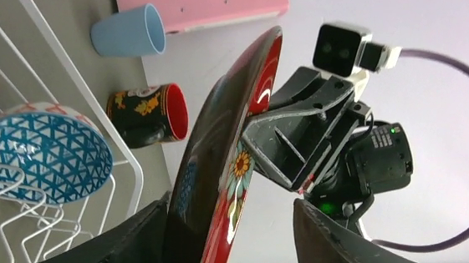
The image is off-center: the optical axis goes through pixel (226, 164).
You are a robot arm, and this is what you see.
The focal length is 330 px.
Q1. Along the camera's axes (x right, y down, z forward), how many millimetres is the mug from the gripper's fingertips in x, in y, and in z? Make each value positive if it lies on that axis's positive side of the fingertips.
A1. [-129, -99, 389]

